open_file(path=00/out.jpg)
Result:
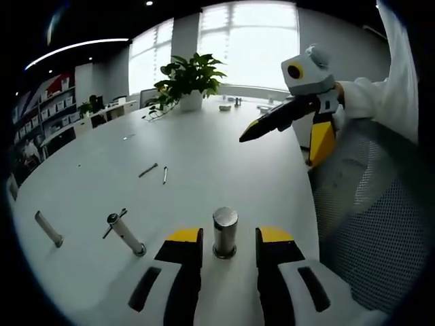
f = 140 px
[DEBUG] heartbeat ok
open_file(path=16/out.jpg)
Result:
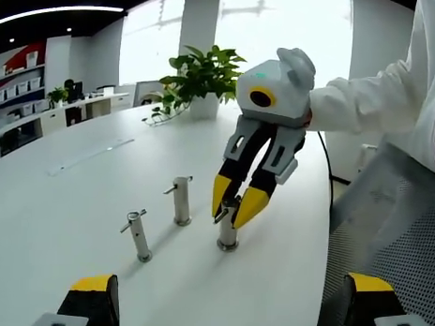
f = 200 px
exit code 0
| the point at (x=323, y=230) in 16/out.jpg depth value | 26 cm. |
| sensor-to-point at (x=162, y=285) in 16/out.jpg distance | 17 cm. |
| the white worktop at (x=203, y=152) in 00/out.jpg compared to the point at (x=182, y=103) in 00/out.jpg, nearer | The white worktop at (x=203, y=152) in 00/out.jpg. |
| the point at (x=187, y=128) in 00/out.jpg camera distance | 49 cm. |
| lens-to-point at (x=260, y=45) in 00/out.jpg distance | 168 cm. |
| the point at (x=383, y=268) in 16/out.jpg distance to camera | 15 cm. |
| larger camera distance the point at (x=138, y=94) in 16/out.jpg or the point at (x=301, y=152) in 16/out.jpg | The point at (x=138, y=94) in 16/out.jpg. |
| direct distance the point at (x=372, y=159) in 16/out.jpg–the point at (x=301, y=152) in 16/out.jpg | 33 cm. |
